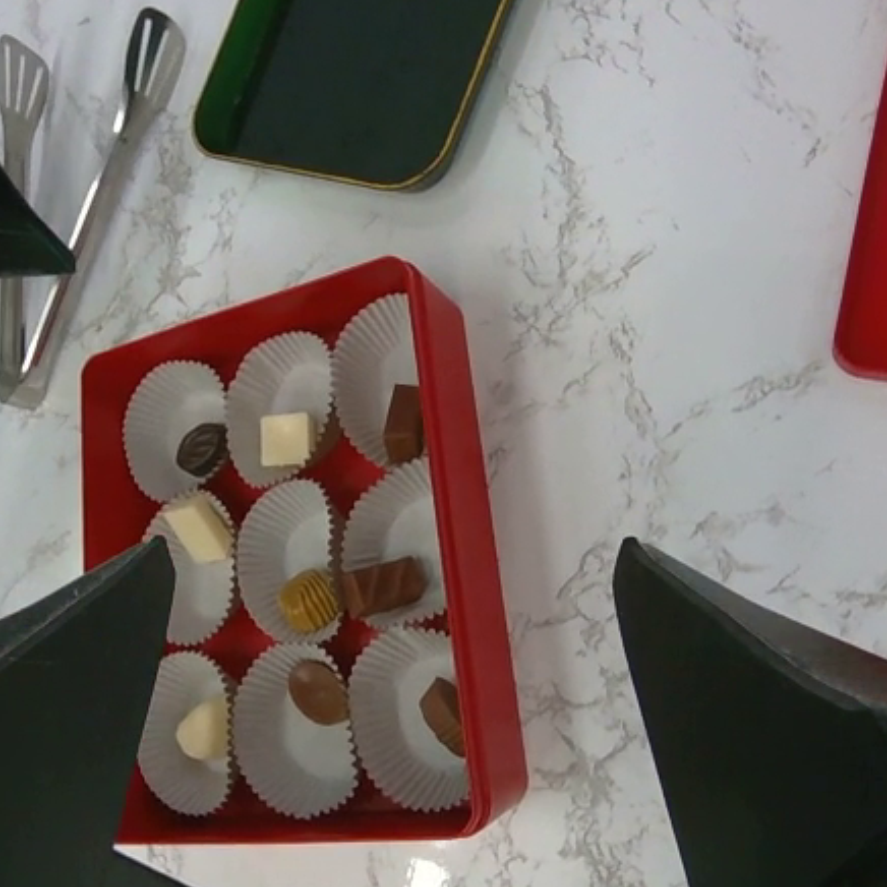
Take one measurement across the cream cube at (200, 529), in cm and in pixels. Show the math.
True span ~ 3.8 cm
Edges: (181, 503), (223, 560)
Apparent span = sqrt((223 - 181)**2 + (560 - 503)**2) = 71 px
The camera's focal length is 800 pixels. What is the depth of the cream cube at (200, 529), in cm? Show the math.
Depth = focal length * true span / apparent span = 800 * 3.8 / 71 = 42.8 cm
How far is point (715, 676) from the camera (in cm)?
10.3
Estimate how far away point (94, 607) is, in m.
0.113
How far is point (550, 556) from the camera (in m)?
0.368
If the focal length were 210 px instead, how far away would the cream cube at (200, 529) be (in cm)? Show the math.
Depth = focal length * true span / apparent span = 210 * 3.8 / 71 = 11.2 cm
